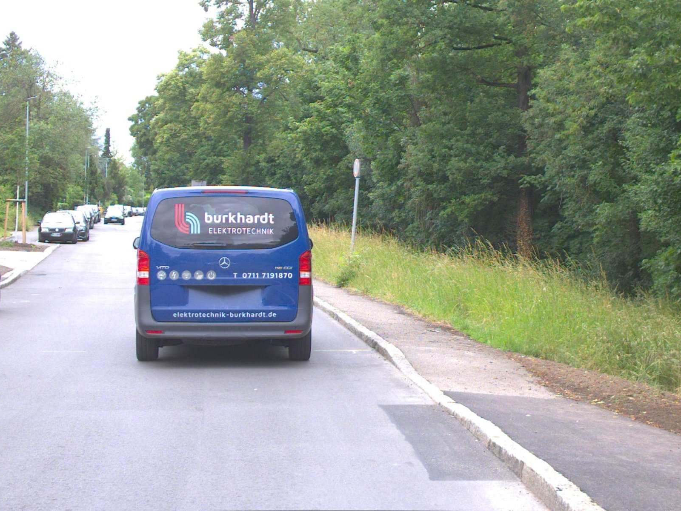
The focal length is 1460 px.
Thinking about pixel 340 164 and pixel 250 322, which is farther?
pixel 340 164

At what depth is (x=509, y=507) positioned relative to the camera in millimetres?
7906

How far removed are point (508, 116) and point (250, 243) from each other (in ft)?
106

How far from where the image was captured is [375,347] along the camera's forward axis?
17365 millimetres

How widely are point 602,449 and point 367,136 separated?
48.9 meters

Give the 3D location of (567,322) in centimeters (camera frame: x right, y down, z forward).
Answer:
(287, 84, 1848)

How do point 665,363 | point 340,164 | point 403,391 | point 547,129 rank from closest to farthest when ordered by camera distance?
point 403,391 → point 665,363 → point 547,129 → point 340,164

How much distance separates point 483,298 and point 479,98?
27530 mm

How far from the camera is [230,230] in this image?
14369 mm

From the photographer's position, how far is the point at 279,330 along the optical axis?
14388mm

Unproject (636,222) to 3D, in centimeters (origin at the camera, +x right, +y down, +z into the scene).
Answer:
(740, -82, 3652)

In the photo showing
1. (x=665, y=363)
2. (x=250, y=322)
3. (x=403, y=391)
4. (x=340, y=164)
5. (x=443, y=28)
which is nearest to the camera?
(x=403, y=391)

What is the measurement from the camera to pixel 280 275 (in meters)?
14.3

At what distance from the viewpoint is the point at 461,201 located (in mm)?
49923

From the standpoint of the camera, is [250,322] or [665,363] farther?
[665,363]

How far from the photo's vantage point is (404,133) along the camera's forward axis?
186 ft

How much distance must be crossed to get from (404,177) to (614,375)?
139 feet

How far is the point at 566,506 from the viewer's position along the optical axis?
7498 mm

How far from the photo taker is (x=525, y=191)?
161ft

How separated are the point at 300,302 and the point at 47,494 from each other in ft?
21.3

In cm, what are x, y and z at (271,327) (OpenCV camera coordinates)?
(-68, 70, 1429)

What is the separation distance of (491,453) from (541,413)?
6.93 ft

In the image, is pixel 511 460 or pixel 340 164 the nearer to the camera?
pixel 511 460
